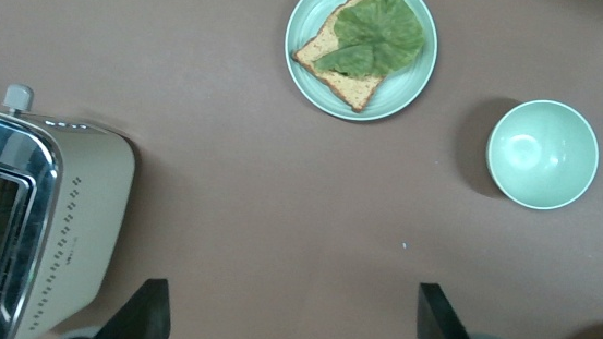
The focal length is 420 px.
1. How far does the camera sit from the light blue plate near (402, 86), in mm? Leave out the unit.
567
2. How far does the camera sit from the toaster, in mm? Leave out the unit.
407
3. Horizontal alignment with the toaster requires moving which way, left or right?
left
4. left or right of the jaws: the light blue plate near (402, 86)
right
